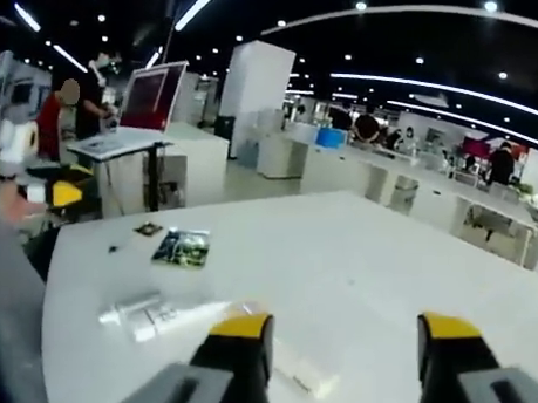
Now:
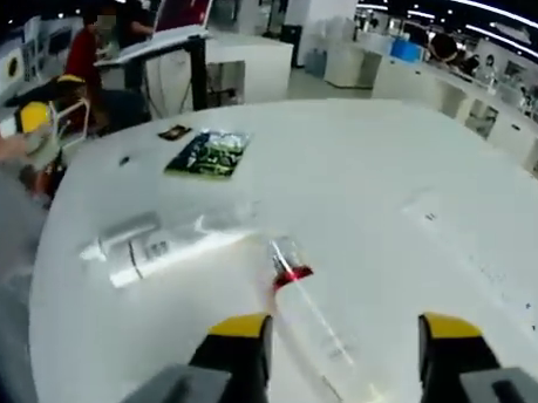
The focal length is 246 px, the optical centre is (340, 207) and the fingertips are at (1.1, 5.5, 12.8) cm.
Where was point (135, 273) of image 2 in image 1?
[154, 331]
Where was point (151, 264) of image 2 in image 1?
[166, 325]
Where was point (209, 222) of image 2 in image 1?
[198, 298]
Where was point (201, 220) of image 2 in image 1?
[192, 297]
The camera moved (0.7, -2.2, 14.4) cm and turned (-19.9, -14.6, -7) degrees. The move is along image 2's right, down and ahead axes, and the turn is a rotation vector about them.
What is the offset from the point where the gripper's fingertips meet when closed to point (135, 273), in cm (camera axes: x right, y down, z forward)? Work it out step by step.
Same point in image 1: (154, 331)
Lens distortion: too large to triangulate
Depth by eye ≈ 16.3 cm
Right of the camera ≈ -19.1 cm
Down from the camera ≈ 6.2 cm
Offset = (right, down, depth) − fingertips = (-19.1, 6.2, 16.3) − (1.1, 5.5, 12.8) = (-20.2, 0.7, 3.5) cm
Between the fingers? no
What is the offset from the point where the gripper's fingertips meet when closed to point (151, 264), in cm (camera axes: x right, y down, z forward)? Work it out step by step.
Same point in image 1: (166, 325)
Lens distortion: too large to triangulate
Depth by eye ≈ 17.5 cm
Right of the camera ≈ -17.6 cm
Down from the camera ≈ 5.3 cm
Offset = (right, down, depth) − fingertips = (-17.6, 5.3, 17.5) − (1.1, 5.5, 12.8) = (-18.7, -0.2, 4.7) cm
Between the fingers? no
